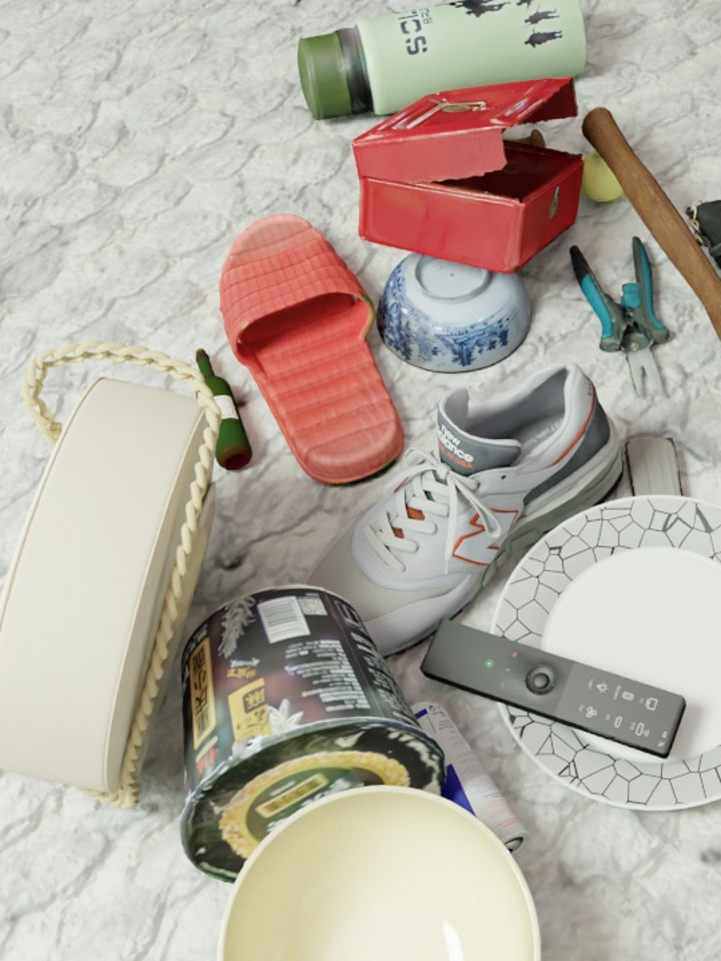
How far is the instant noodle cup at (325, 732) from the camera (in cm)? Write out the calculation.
Edge pixels: (233, 601), (233, 881)
Real span parallel to the image plane ≈ 14.9 cm
Apparent span = 881 - 601 = 280 px
Focal length ≈ 1230 px
Distance = focal length · real span / apparent span = 1230 · 14.9 / 280 = 65.5 cm
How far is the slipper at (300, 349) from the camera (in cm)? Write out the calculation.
Edge pixels: (246, 227), (386, 468)
Real span parallel to the image plane ≈ 19.5 cm
Apparent span = √((386 - 246)² + (468 - 227)²) = 279 px
Distance = focal length · real span / apparent span = 1230 · 19.5 / 279 = 86.0 cm
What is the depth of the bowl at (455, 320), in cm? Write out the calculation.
Edge pixels: (377, 312), (532, 312)
Real span parallel to the image plane ≈ 11.0 cm
Apparent span = 532 - 377 = 155 px
Distance = focal length · real span / apparent span = 1230 · 11.0 / 155 = 87.3 cm
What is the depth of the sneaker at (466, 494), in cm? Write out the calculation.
Edge pixels: (314, 585), (584, 372)
Real span parallel to the image plane ≈ 20.4 cm
Apparent span = √((584 - 314)² + (585 - 372)²) = 344 px
Distance = focal length · real span / apparent span = 1230 · 20.4 / 344 = 72.9 cm
